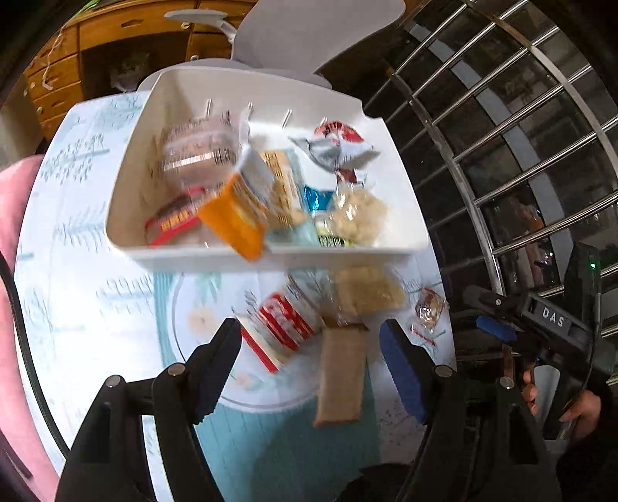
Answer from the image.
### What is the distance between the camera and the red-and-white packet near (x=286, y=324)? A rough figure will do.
24cm

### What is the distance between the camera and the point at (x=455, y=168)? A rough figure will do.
46cm

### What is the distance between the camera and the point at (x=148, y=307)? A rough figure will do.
20cm

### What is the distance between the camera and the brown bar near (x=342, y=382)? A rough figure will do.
25cm

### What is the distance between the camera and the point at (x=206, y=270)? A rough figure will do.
22cm

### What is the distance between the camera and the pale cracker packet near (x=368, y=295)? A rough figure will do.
27cm

